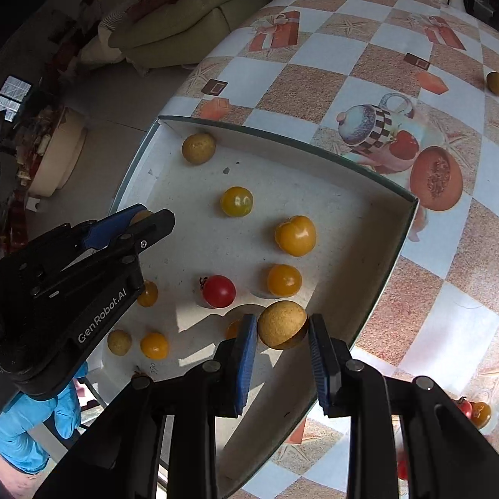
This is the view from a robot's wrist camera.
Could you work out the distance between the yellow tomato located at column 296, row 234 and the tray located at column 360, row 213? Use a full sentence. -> The distance from the yellow tomato located at column 296, row 234 to the tray located at column 360, row 213 is 1.9 in.
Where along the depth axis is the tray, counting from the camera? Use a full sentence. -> Looking through the camera, the tray is about 5.7 in away.
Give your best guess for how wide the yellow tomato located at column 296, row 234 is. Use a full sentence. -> The physical width of the yellow tomato located at column 296, row 234 comes out to 0.9 in.
